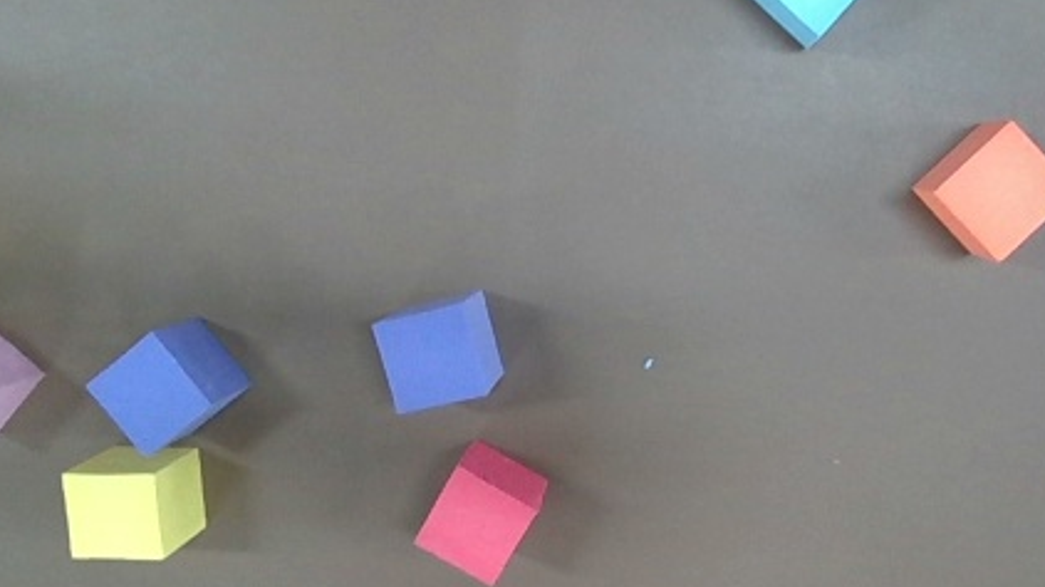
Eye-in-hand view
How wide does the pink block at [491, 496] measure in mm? 59 millimeters.
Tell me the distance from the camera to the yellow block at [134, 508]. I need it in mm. 619 millimeters.
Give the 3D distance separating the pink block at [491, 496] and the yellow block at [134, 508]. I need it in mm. 234 millimeters.
